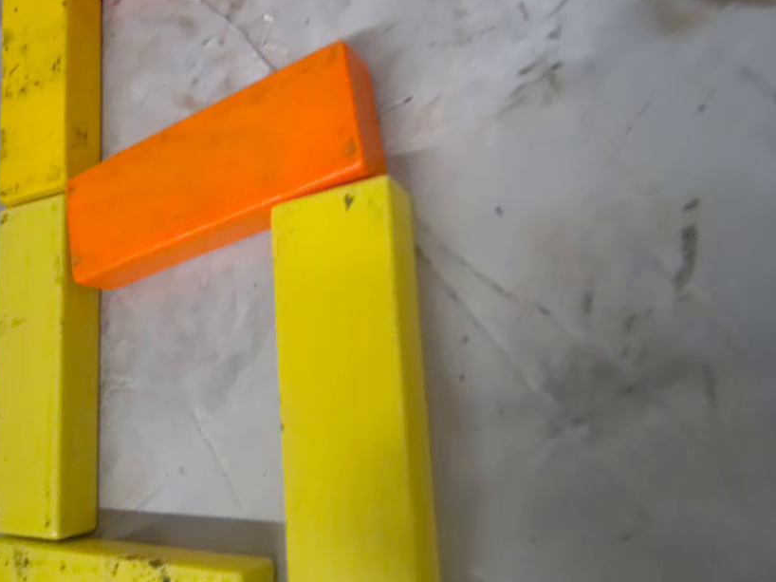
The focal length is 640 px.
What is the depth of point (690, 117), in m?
0.118
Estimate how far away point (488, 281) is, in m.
0.134
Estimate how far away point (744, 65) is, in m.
0.115
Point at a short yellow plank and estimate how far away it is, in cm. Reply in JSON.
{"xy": [53, 5], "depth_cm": 18.8}
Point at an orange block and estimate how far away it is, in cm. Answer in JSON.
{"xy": [180, 195], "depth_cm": 15.8}
